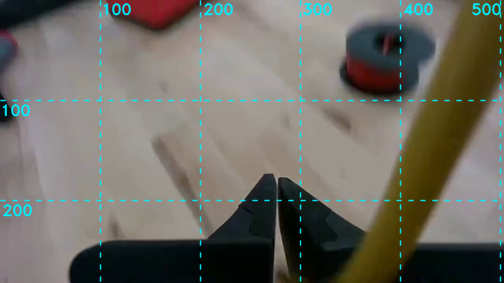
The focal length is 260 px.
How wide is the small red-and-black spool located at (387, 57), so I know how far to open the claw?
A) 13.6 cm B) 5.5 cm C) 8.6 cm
B)
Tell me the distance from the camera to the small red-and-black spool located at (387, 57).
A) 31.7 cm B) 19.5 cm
B)
